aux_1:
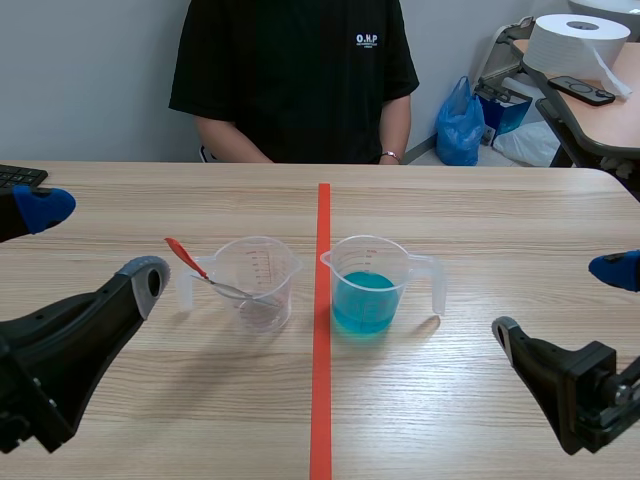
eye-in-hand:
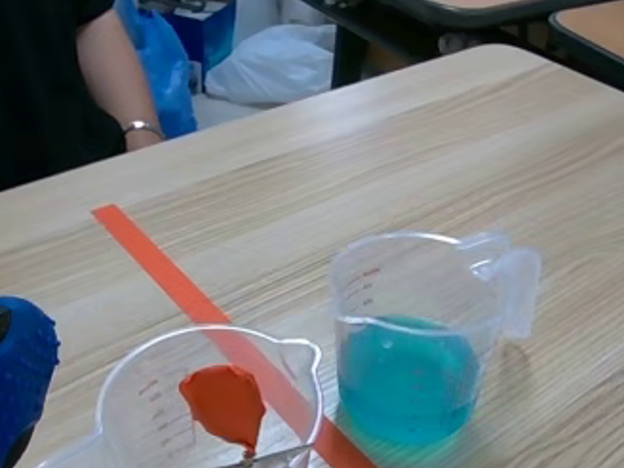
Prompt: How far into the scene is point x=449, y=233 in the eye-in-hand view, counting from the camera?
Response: About 56.9 cm.

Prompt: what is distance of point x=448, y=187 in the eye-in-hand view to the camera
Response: About 62.3 cm.

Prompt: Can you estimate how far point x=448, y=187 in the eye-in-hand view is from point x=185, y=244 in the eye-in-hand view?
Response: About 22.4 cm.

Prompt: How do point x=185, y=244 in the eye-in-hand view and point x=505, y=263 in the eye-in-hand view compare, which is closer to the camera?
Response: Point x=505, y=263 in the eye-in-hand view.

